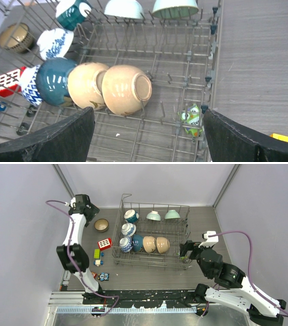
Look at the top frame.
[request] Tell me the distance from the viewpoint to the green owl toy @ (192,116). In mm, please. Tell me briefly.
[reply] 425 mm.
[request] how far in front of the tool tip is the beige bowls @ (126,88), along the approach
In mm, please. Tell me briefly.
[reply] Something like 154 mm.
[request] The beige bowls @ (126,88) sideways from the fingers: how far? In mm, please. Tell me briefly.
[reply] Something like 46 mm to the left.
